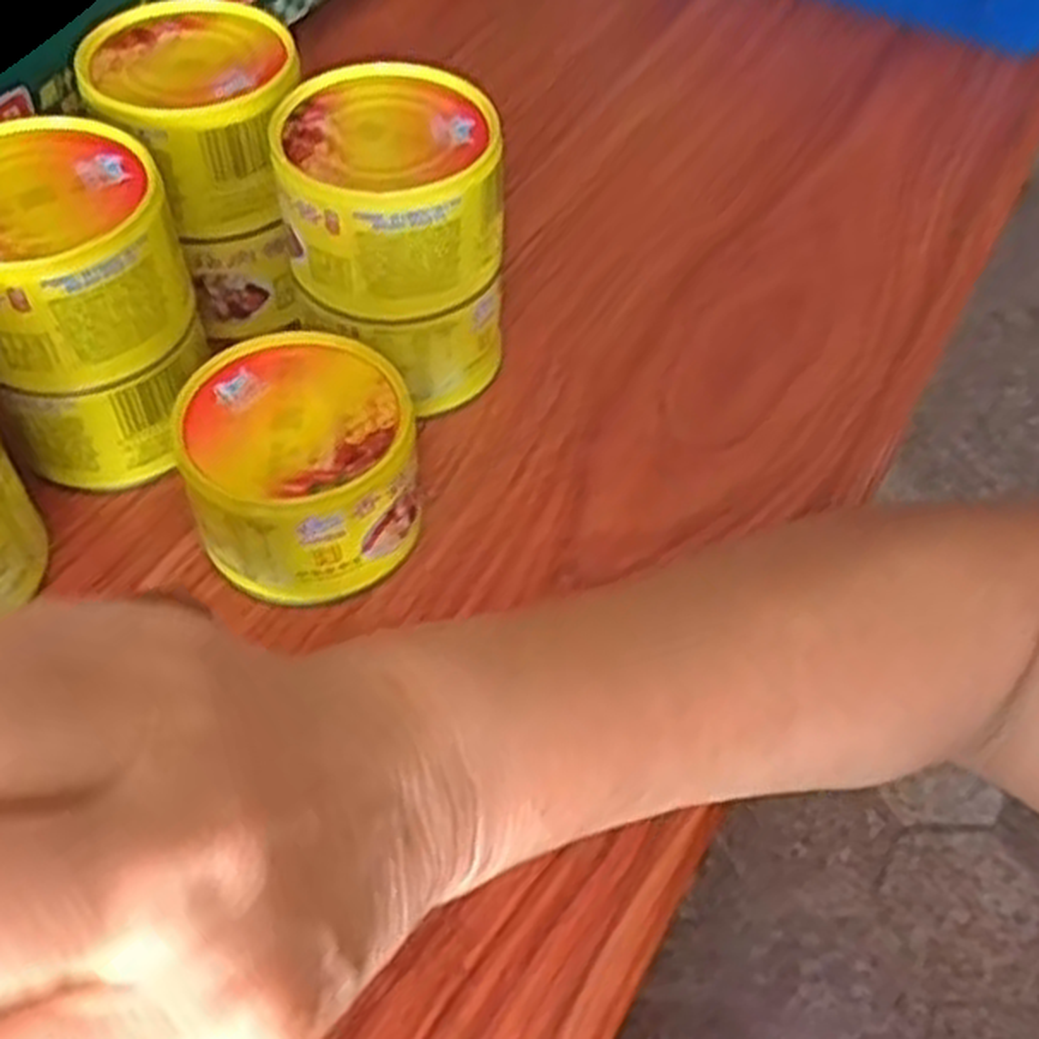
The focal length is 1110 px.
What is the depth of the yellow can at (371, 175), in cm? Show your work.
Opposite edges: (385, 61), (385, 321)
Actual size ≈ 8.6 cm
Apparent size = 321 − 61 = 260 px
Distance = focal length × actual size / apparent size = 1110 × 8.6 / 260 = 36.7 cm
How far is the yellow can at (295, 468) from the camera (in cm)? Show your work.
Opposite edges: (295, 330), (295, 606)
Actual size ≈ 8.7 cm
Apparent size = 606 − 330 = 276 px
Distance = focal length × actual size / apparent size = 1110 × 8.7 / 276 = 35.0 cm
